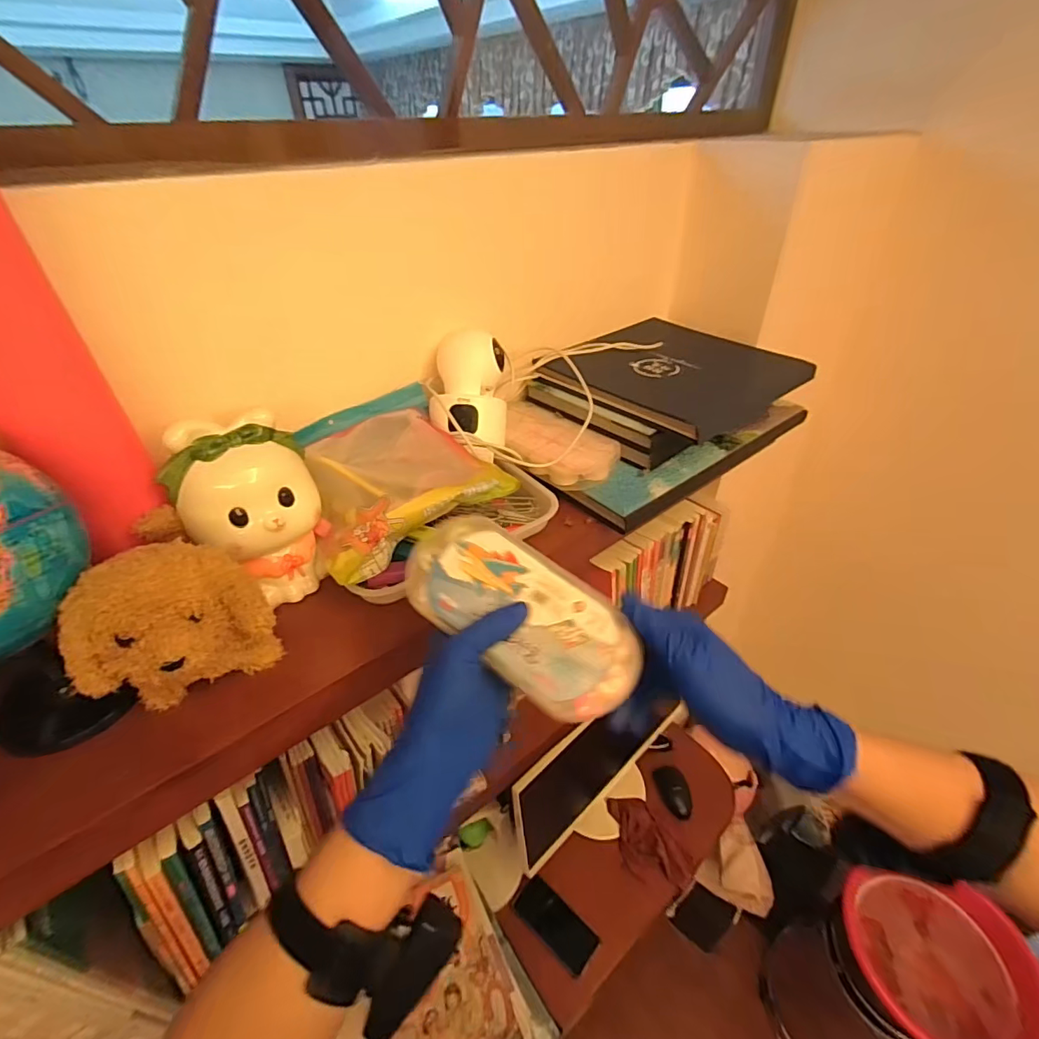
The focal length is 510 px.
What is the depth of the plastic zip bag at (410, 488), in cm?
47.6
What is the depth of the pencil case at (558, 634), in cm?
35.6
